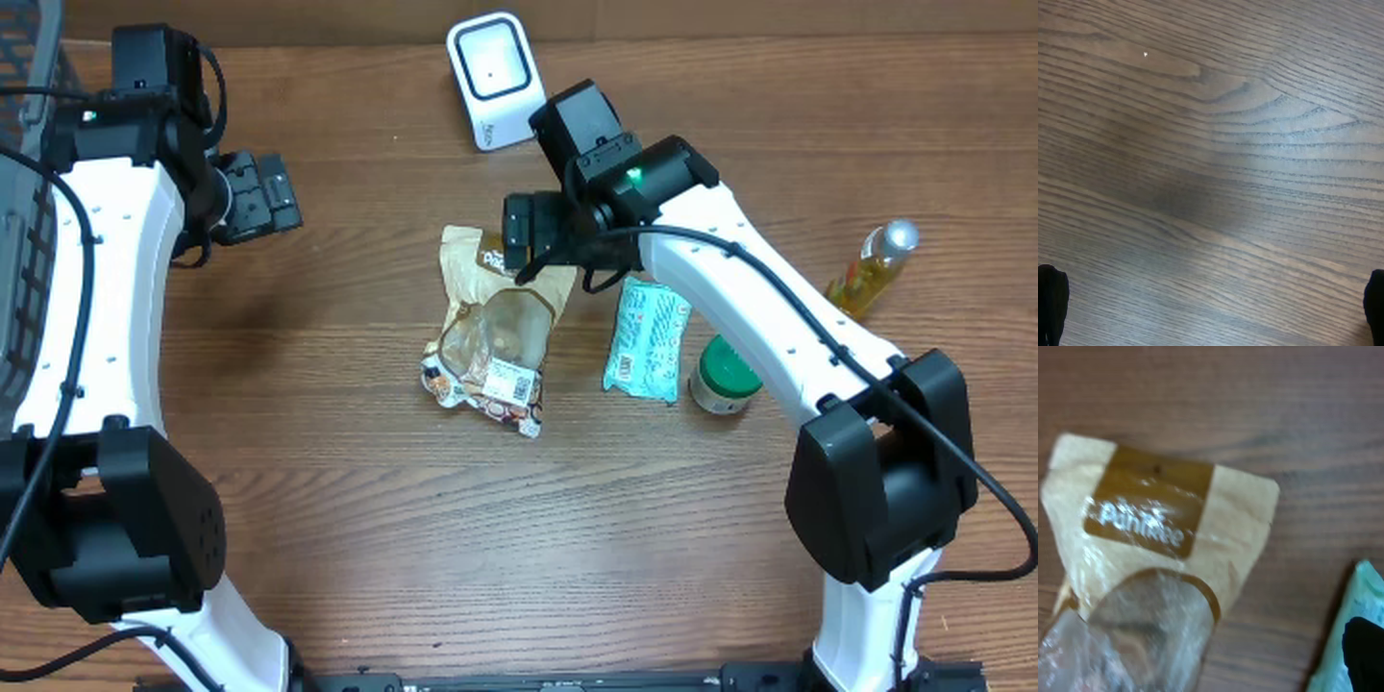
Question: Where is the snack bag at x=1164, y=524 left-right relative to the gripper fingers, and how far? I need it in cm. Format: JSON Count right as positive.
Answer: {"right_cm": -1.9}

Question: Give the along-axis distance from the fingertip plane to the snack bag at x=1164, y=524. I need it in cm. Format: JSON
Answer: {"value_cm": 10.2}

